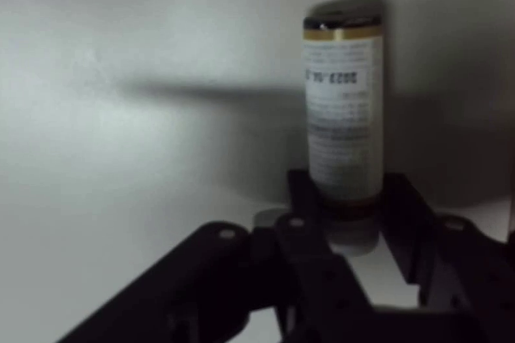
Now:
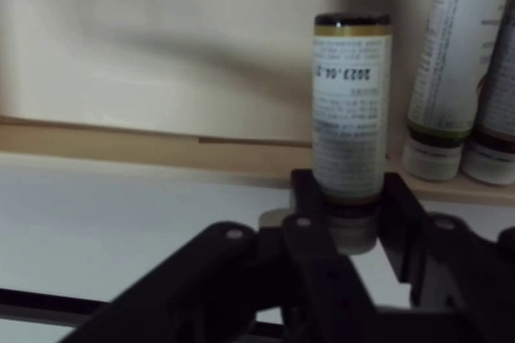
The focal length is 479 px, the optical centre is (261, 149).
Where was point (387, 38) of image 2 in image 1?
moved
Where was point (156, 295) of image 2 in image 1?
on the gripper
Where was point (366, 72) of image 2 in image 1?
moved
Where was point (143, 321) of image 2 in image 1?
on the gripper
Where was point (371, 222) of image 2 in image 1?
on the gripper
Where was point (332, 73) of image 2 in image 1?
moved
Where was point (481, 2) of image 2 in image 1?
out of view
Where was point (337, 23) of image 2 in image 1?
moved
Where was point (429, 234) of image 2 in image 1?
on the gripper
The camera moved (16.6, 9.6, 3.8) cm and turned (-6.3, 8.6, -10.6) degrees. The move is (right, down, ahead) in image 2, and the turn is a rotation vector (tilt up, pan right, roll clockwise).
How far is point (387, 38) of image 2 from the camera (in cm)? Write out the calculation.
In image 1: it moved, so can't triangulate
Depth ≈ 14.5 cm
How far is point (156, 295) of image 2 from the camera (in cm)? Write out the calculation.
In image 1: it moves with the camera, so can't triangulate
Depth ≈ 9.7 cm
